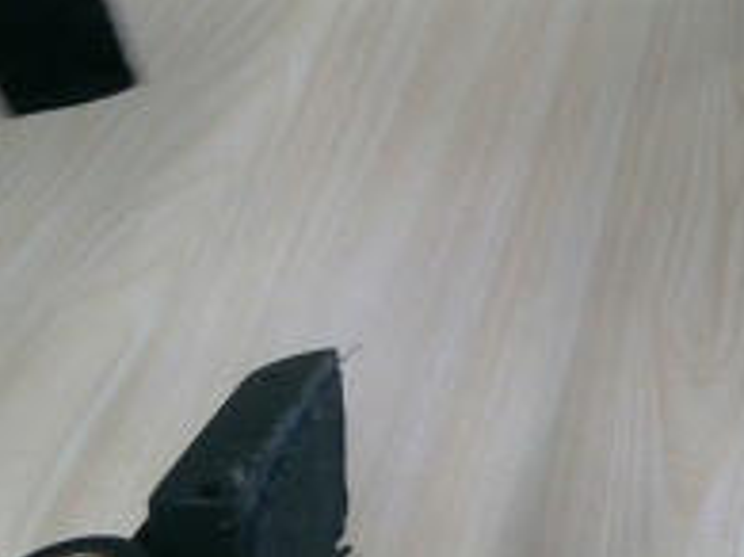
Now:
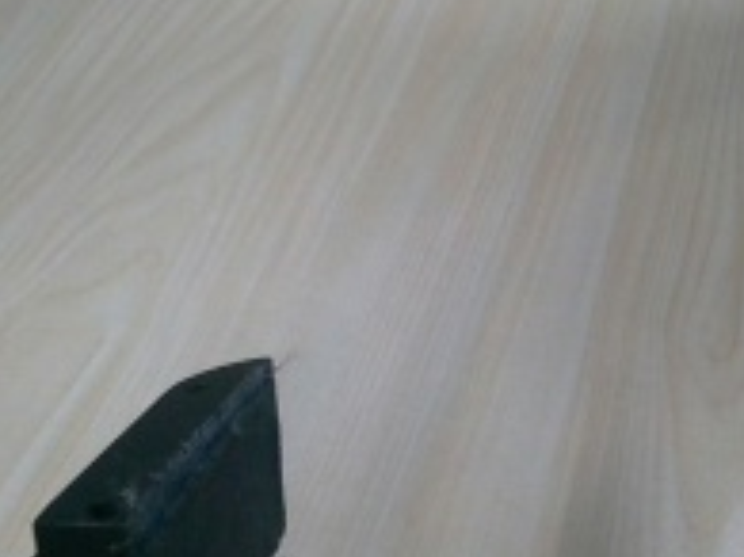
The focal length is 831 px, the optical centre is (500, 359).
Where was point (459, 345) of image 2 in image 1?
[463, 332]
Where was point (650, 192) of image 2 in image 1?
[638, 185]
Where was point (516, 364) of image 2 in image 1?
[516, 348]
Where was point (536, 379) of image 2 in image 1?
[534, 362]
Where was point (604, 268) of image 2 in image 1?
[596, 258]
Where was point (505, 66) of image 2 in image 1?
[500, 65]
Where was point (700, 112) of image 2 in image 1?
[684, 106]
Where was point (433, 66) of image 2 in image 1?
[431, 67]
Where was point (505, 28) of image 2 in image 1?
[499, 28]
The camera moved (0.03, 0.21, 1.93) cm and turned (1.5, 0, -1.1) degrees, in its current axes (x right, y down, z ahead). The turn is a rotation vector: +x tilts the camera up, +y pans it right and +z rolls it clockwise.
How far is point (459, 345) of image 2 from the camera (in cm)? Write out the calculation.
Same point in image 1: (463, 332)
Lens distortion: small
With the camera's turn undone = (463, 332) rotated by (-1.5, 0, 1.1) degrees = (463, 353)
Shift in y = 353 - 345 = 8 px, too small to triangulate
Depth by eye ≈ 21.9 cm
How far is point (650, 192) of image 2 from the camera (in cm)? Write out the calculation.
Same point in image 1: (638, 185)
Lens distortion: small
With the camera's turn undone = (638, 185) rotated by (-1.5, 0, 1.1) degrees = (640, 210)
Shift in y = 210 - 192 = 18 px
Pixels from centre = 210 - 359 = -149 px
Depth = (focal length * move down - pixels from centre * move ahead) / shift = (831 * 0.21 - (-149) * 1.93) / 18 = (174.51 - (-287.57)) / 18 = 462.08 / 18 = 25.7 cm
